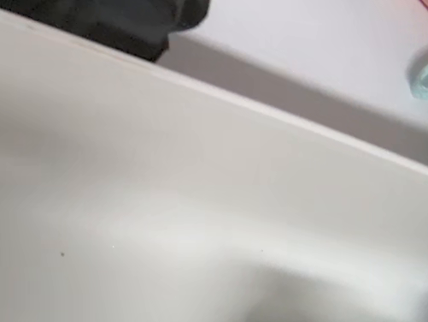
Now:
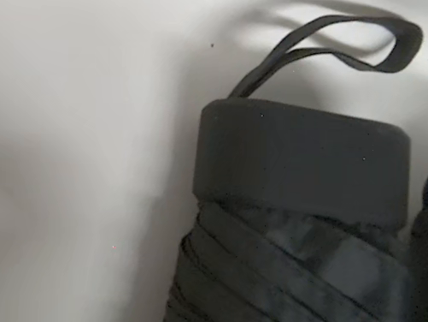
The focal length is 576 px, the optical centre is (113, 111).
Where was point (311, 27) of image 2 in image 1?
moved
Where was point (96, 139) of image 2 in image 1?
out of view
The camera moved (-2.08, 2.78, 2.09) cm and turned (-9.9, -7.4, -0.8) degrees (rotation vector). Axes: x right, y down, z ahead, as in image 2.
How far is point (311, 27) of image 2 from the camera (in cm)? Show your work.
Same point in image 1: it moved, so can't triangulate
Depth by eye ≈ 16.4 cm
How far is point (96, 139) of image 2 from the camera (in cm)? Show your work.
Same point in image 1: out of view, so can't triangulate
Depth by eye ≈ 15.0 cm
